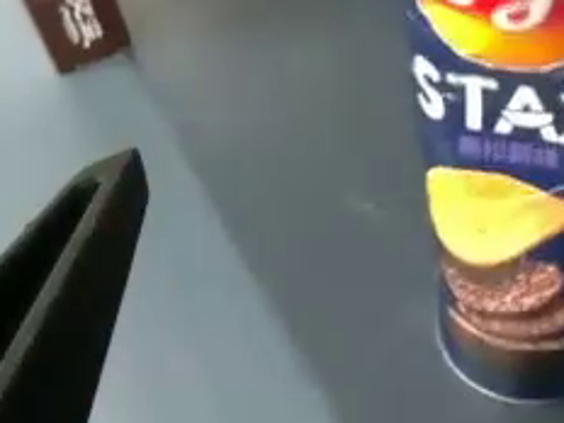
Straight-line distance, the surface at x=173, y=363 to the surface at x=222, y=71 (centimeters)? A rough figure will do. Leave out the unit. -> 18
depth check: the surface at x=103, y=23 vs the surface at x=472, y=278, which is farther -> surface at x=103, y=23
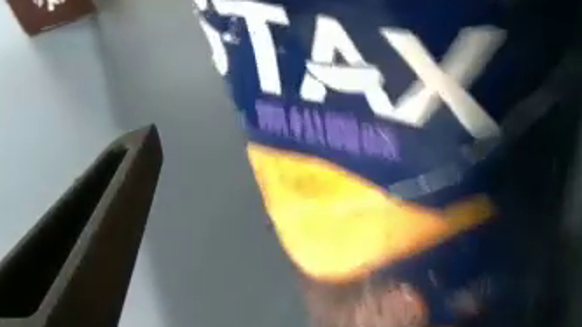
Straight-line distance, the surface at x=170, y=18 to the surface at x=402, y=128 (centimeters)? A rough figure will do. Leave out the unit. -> 28
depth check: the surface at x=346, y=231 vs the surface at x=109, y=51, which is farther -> surface at x=109, y=51
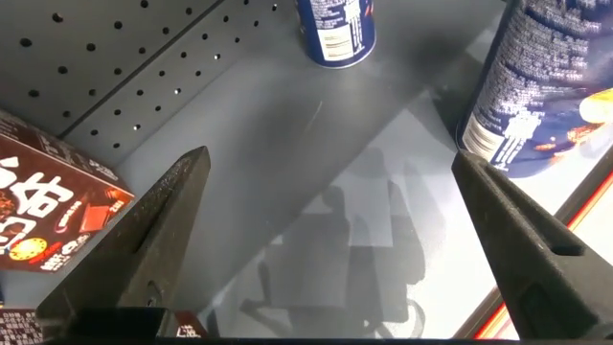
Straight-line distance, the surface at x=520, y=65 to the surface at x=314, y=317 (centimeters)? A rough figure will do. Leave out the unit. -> 18
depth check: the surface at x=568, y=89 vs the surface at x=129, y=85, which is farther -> surface at x=129, y=85
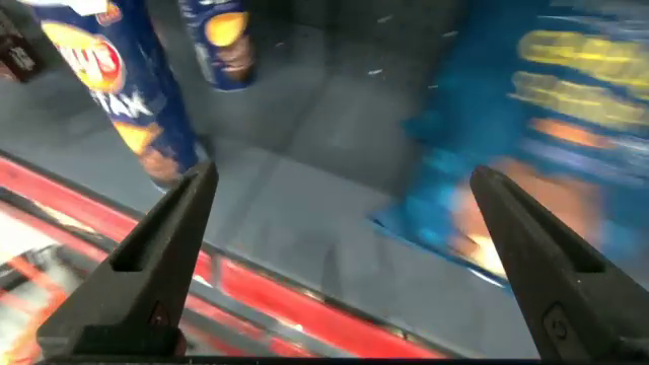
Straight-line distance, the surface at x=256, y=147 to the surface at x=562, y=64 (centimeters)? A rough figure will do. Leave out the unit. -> 29
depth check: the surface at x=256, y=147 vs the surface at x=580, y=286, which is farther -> surface at x=256, y=147
